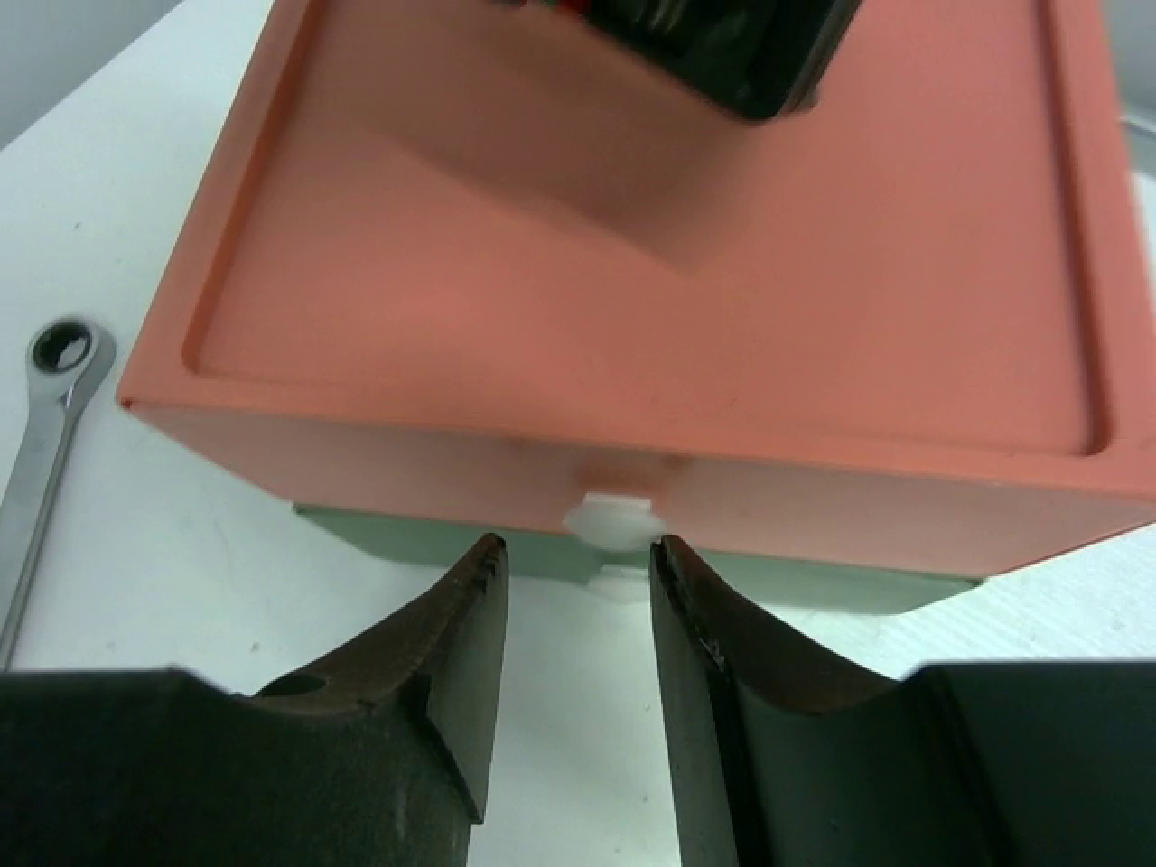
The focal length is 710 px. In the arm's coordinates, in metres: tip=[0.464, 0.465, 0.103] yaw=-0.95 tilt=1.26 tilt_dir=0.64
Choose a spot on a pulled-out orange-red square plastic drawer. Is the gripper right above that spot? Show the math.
Pulled-out orange-red square plastic drawer: pixel (488, 279)
Going straight down, the gripper lands at: (602, 632)
Error right in the picture ≈ -0.014 m
Error up in the picture ≈ 0.043 m
Picture right, in the arm's axes = (cos(yaw), sin(yaw)) = (cos(-0.95), sin(-0.95)) = (0.582, -0.813)
Picture up, in the arm's axes = (-sin(yaw), cos(yaw)) = (0.813, 0.582)
Move = error right × picture right + error up × picture up = -0.014 × (0.582, -0.813) + 0.043 × (0.813, 0.582) = (0.027, 0.036) m
New position = tip + move = (0.464, 0.465) + (0.027, 0.036) = (0.491, 0.501) m
Length of the move = √(0.027² + 0.036²) = 0.045 m
Lined up (within 0.02 m)? 0.045 ≥ 0.02, so no
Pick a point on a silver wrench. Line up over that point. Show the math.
Silver wrench: pixel (69, 353)
Going straight down, the gripper lands at: (602, 632)
Error right in the picture ≈ -0.228 m
Error up in the picture ≈ 0.121 m
Picture right, in the arm's axes = (cos(yaw), sin(yaw)) = (cos(-0.95), sin(-0.95)) = (0.582, -0.813)
Picture up, in the arm's axes = (-sin(yaw), cos(yaw)) = (0.813, 0.582)
Move = error right × picture right + error up × picture up = -0.228 × (0.582, -0.813) + 0.121 × (0.813, 0.582) = (-0.034, 0.256) m
New position = tip + move = (0.464, 0.465) + (-0.034, 0.256) = (0.430, 0.721) m
Length of the move = √((-0.034)² + 0.256²) = 0.258 m
Already lined up (within 0.02 m)? 0.258 ≥ 0.02, so no
